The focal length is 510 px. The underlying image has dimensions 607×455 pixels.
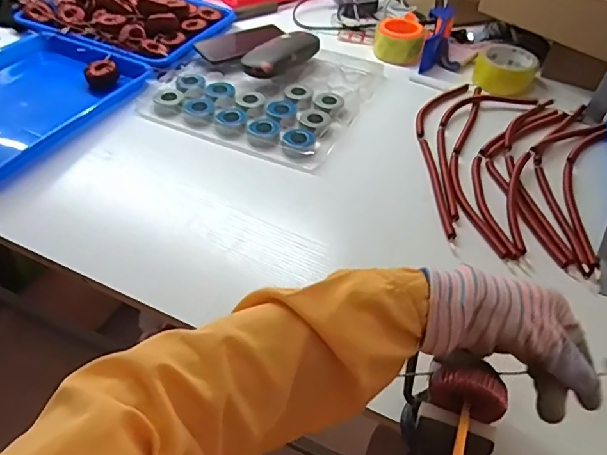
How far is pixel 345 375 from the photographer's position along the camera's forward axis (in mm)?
319

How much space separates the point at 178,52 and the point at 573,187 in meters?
0.64

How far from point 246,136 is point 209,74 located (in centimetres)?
18.2

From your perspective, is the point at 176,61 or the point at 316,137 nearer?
the point at 316,137

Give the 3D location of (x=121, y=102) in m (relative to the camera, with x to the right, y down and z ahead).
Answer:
(-0.266, -0.183, 0.748)

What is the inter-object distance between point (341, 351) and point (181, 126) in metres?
0.52

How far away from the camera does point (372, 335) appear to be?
31.6cm

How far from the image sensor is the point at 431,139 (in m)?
0.74

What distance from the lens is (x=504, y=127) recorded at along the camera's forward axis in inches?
30.12

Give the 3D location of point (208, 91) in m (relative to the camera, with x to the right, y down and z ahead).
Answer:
(-0.145, -0.208, 0.782)

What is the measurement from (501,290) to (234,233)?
0.33 meters

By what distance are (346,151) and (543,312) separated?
1.328ft

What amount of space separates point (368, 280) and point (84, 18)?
774 millimetres

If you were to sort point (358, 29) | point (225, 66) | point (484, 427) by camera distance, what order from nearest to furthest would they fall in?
point (484, 427)
point (225, 66)
point (358, 29)

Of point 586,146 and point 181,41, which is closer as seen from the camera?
point 586,146

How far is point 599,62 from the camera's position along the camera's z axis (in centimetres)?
84.1

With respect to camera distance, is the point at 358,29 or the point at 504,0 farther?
the point at 358,29

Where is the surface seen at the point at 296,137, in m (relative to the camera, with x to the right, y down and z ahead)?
(-0.009, -0.125, 0.712)

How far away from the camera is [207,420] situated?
0.942 ft

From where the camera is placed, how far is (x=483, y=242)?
1.945ft

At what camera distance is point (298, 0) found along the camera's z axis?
104.8 cm

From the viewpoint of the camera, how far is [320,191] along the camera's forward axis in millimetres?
643

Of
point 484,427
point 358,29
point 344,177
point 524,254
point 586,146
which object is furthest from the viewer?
point 358,29
